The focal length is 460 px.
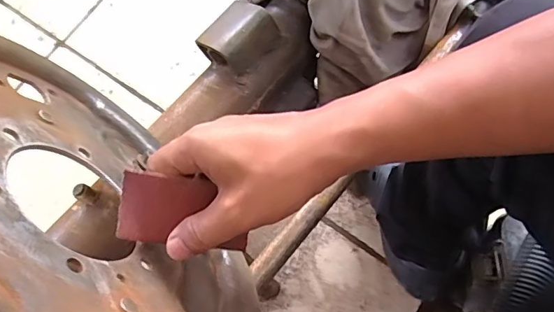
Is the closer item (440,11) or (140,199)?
(140,199)

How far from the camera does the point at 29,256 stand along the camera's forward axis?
0.753 feet

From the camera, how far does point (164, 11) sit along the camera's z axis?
0.896 m

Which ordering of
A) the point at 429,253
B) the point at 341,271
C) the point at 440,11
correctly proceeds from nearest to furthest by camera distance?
the point at 440,11, the point at 429,253, the point at 341,271

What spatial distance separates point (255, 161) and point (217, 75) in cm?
23.1

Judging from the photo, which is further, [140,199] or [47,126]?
[47,126]

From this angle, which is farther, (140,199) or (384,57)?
(384,57)

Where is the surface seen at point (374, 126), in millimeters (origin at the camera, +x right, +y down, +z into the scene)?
(53, -16, 248)

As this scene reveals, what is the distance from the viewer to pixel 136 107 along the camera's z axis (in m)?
0.843

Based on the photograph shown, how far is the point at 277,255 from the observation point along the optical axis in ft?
1.302

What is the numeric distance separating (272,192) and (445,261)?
0.404m

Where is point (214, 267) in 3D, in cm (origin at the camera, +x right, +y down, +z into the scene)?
(-4.8, 8.6, 36.2)

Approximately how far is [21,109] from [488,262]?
0.488 m

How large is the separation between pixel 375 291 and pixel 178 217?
0.488 meters

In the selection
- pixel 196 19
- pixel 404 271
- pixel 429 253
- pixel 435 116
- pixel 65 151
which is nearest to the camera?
pixel 435 116

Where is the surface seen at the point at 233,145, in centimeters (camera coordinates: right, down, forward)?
(-2.5, -0.6, 26.5)

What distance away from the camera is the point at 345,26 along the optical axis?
452mm

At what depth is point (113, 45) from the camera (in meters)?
0.879

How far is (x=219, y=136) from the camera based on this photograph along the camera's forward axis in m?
0.273

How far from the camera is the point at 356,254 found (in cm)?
72.1

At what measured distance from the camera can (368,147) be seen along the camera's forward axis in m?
0.254

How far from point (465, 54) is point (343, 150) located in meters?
0.089

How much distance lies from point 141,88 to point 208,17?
0.180m
